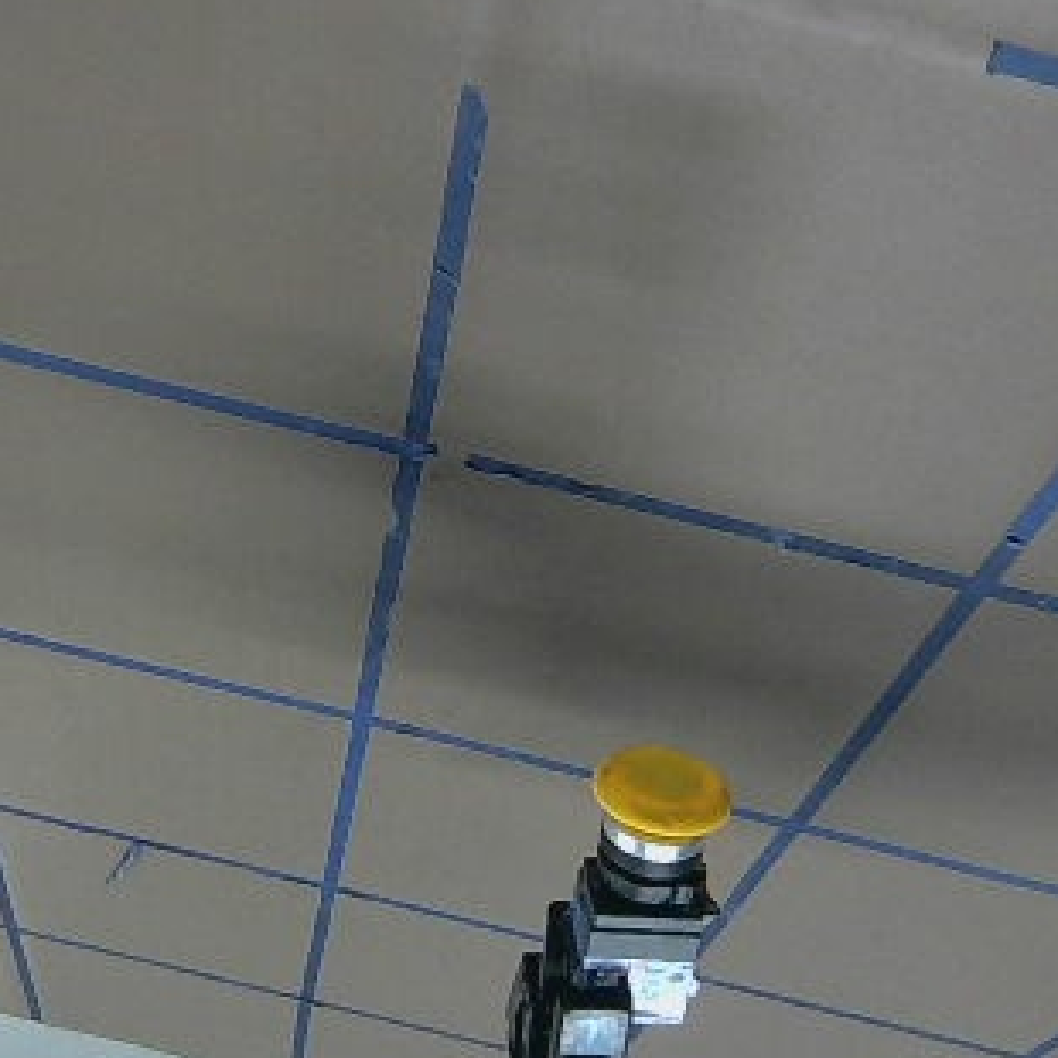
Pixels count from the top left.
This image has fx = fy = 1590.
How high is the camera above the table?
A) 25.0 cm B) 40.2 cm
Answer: B
